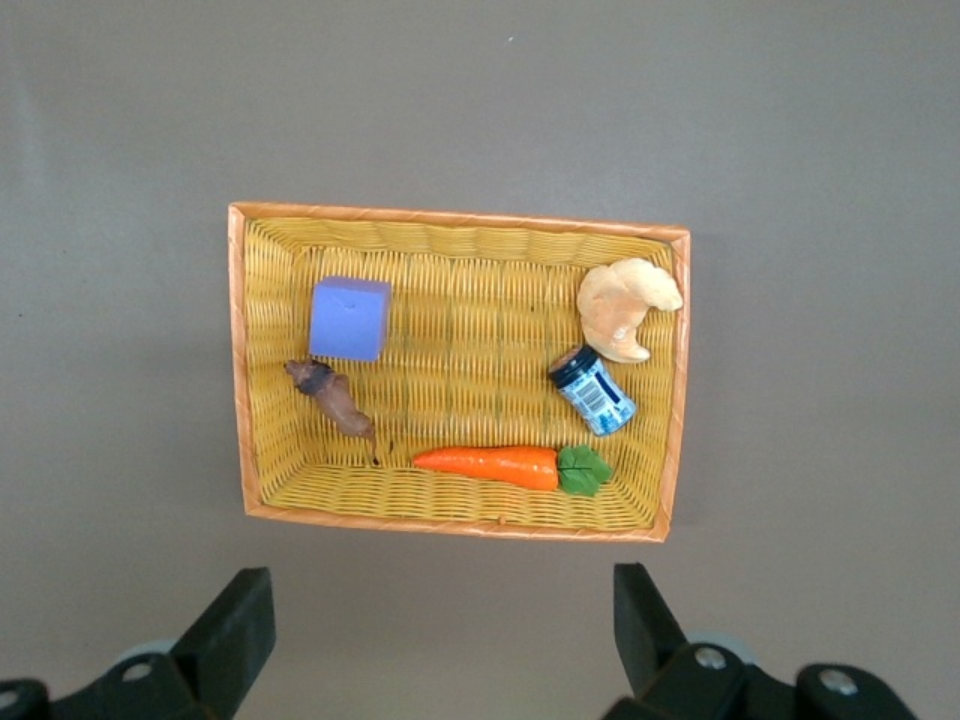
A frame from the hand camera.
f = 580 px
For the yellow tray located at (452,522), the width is 399mm.
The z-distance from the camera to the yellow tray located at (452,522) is 534mm.
